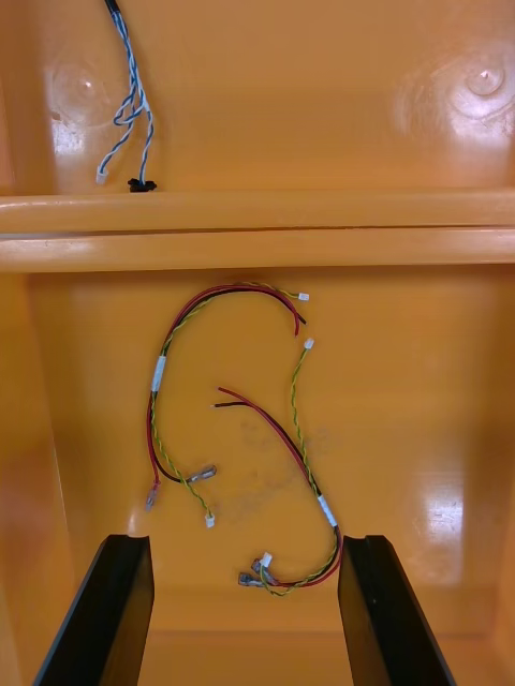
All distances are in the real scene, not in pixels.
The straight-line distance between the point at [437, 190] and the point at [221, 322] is 132 mm.
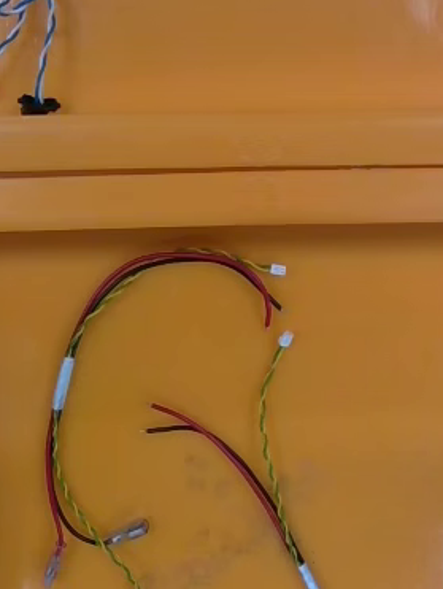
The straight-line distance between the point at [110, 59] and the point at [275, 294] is 107 mm.
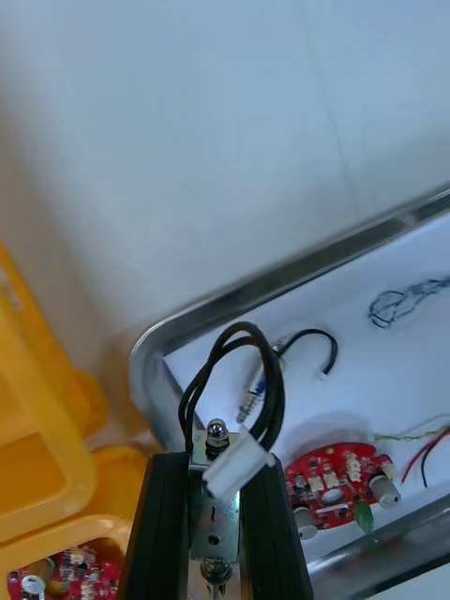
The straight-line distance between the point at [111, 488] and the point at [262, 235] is 178 mm.
